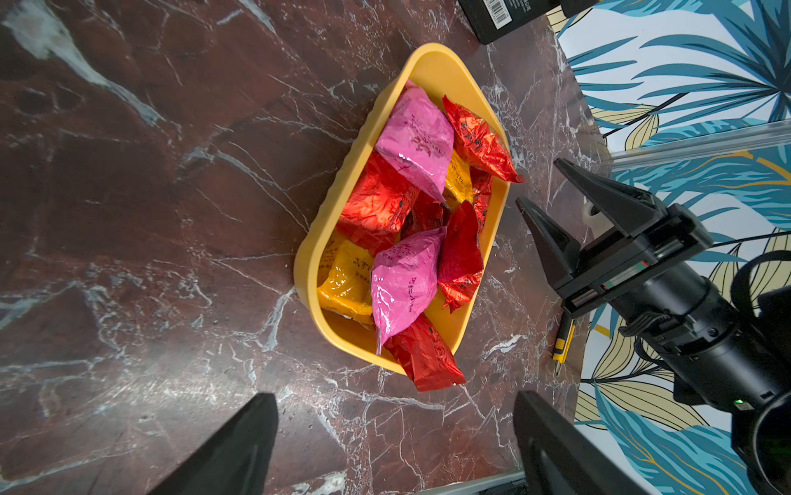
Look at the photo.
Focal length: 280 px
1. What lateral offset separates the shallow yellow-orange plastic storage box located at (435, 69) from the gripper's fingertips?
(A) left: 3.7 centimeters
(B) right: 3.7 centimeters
B
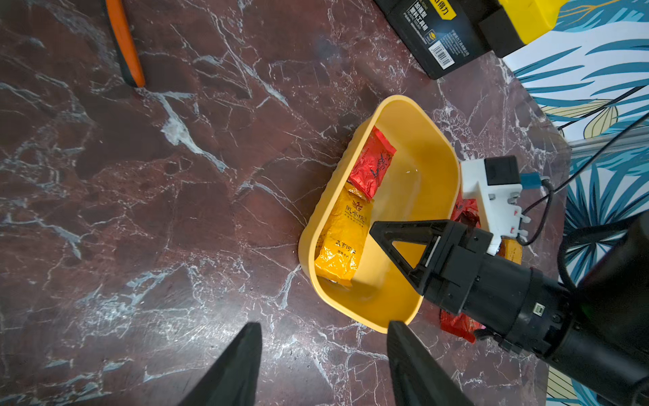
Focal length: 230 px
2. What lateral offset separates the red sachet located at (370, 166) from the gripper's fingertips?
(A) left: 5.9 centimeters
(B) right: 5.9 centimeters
B
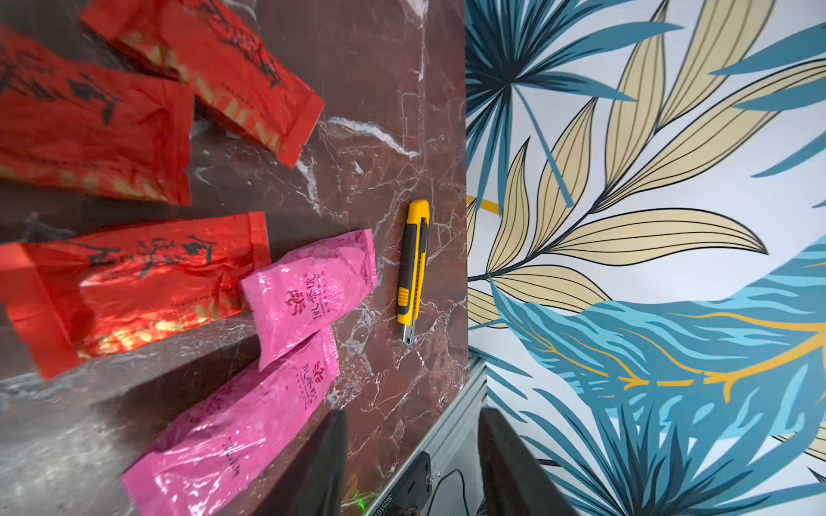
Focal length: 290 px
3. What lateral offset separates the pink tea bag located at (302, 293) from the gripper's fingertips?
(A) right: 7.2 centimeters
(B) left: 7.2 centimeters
B
